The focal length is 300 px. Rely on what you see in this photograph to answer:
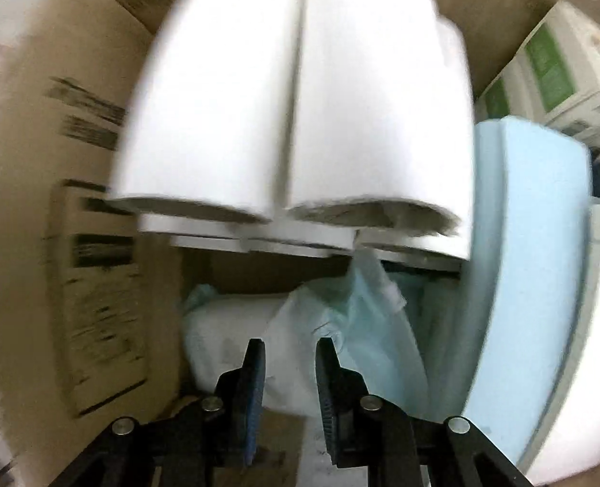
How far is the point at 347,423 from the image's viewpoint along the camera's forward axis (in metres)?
0.068

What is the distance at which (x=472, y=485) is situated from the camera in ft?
0.134

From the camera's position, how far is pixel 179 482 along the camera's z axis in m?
0.044

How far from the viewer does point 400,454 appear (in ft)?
0.173

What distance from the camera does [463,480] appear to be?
0.142 ft

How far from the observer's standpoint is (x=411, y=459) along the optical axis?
0.051m

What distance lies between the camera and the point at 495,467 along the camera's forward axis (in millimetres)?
44
